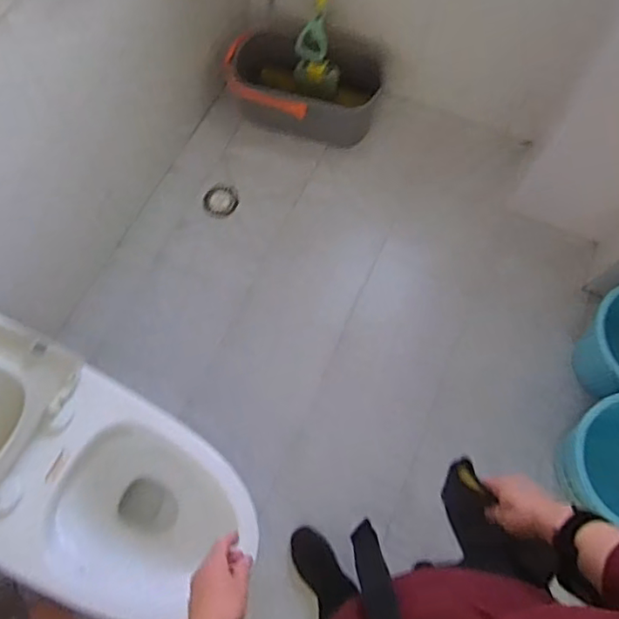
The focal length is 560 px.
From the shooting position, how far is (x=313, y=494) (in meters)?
1.382

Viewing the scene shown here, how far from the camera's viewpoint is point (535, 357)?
1521 mm

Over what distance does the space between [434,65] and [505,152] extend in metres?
0.316

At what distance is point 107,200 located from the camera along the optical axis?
145.1 cm

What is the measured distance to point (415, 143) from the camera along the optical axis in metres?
1.636

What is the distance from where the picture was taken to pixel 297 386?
57.42 inches

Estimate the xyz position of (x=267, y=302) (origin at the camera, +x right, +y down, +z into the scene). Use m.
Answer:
(-0.116, -0.023, 1.528)

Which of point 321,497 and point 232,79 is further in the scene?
point 232,79

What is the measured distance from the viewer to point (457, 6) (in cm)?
142.7

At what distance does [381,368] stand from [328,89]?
2.712 feet

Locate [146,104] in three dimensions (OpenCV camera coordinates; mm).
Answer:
(-434, -548, 1463)

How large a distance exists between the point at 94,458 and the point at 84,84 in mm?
807

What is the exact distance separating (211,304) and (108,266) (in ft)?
1.010

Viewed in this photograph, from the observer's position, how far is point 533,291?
1.556 meters

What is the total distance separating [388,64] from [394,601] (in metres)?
1.432

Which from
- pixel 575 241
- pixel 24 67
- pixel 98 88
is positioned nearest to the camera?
pixel 24 67

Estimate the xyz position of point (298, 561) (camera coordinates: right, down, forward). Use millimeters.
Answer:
(-25, 555, 1293)

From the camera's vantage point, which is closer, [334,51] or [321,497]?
[321,497]

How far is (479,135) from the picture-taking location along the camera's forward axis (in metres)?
1.599

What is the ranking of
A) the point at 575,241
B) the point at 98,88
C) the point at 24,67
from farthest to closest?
the point at 575,241 → the point at 98,88 → the point at 24,67

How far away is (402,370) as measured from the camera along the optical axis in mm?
1522

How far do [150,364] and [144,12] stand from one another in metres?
0.874
